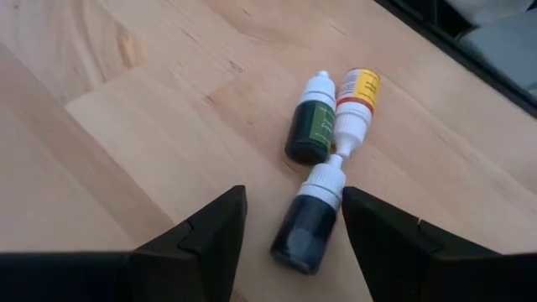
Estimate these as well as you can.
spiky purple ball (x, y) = No spiky purple ball visible.
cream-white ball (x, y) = Cream-white ball not found.
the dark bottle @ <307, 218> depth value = 4 inches.
